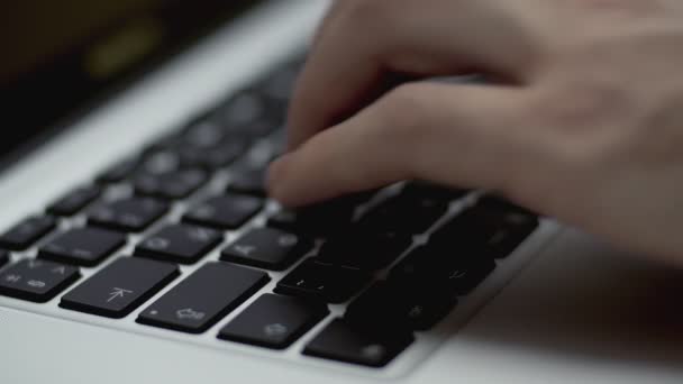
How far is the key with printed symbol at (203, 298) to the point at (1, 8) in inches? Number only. 4.7
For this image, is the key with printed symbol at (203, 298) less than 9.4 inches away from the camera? No.
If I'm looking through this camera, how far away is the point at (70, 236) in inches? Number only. 13.4
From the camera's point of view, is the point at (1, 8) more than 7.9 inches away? Yes.
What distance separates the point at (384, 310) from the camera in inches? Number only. 11.8
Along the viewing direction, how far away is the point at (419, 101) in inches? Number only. 11.9
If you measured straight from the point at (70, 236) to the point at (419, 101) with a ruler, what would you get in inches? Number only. 3.4
